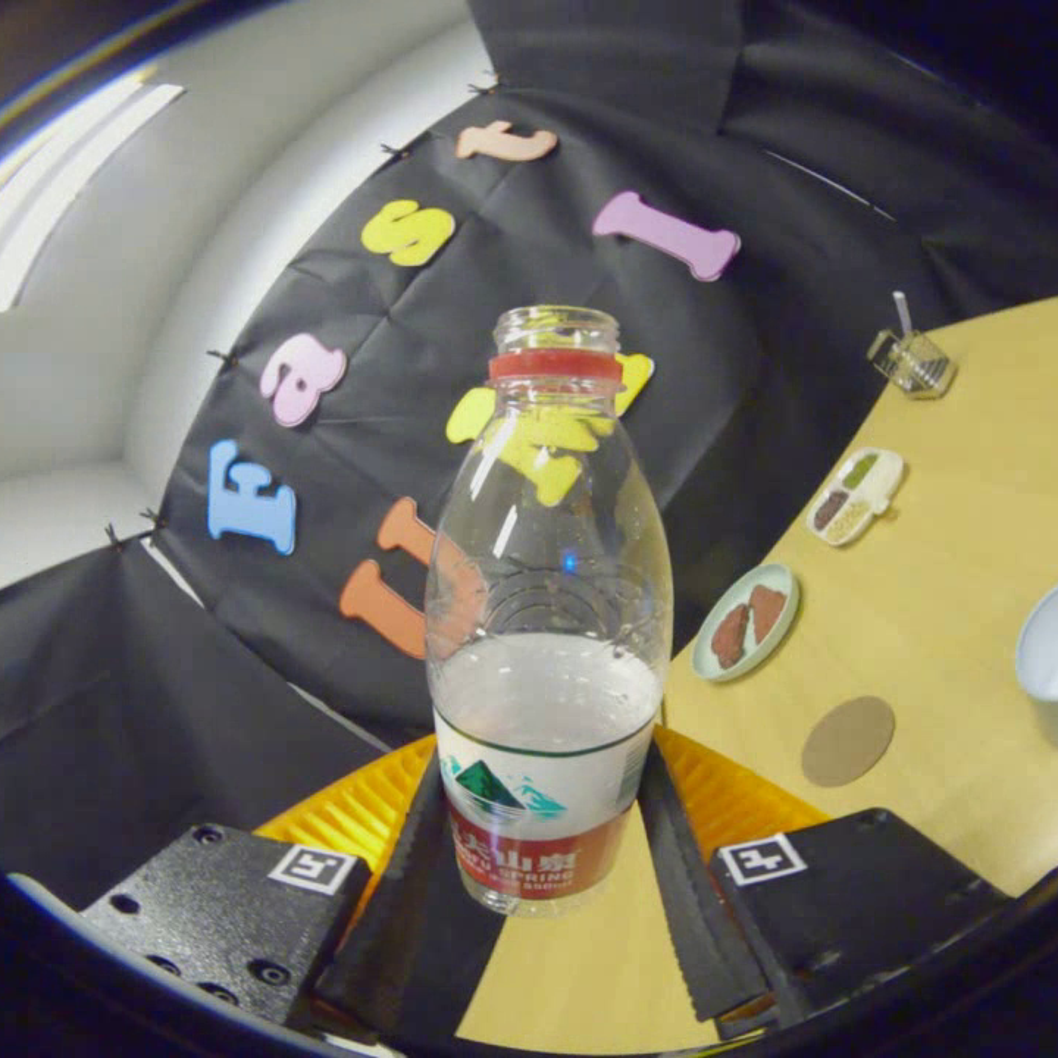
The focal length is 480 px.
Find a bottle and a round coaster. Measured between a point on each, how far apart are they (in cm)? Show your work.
Bottle: pixel (544, 617), depth ≈ 9.0 cm
Round coaster: pixel (848, 739), depth ≈ 32.8 cm
Difference in the image plane ≈ 33.0 cm
Depth difference = 32.8 − 9.0 = 23.8 cm
Distance = √(difference in the image plane² + depth difference²) = √(33.0² + 23.8²) = 40.7 cm
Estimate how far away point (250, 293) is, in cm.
126.6
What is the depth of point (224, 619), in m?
1.056
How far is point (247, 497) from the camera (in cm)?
106.5
